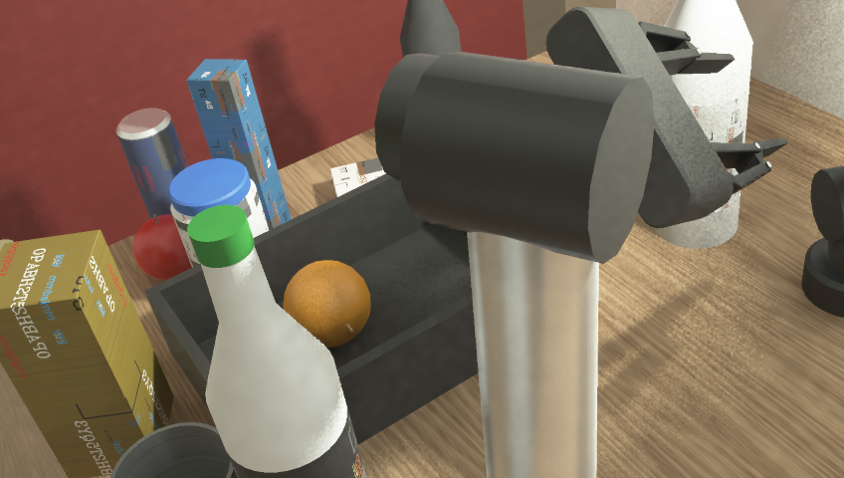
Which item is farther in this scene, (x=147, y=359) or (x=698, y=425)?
(x=147, y=359)

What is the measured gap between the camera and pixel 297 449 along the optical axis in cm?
53.9

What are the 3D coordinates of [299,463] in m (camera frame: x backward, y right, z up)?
(-0.546, -0.070, -0.127)

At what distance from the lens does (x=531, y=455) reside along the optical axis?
1.362ft

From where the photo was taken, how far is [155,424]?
0.762 m

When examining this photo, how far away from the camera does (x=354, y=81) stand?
135.7 centimetres

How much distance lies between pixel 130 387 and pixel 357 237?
0.877ft

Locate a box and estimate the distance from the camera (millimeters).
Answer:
(79, 351), 675 millimeters

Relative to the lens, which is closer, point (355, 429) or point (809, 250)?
point (355, 429)

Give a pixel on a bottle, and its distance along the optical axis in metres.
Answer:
(268, 367), 0.517 metres

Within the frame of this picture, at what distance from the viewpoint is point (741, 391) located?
2.417ft

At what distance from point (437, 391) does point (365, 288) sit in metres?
0.109

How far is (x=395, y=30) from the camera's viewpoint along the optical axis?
53.25 inches

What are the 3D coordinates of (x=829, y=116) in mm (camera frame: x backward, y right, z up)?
(-1003, 424, 128)

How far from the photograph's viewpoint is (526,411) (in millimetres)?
401

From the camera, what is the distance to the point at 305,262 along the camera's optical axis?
2.899 feet

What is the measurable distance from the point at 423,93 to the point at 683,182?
0.262m

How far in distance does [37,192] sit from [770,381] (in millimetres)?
882
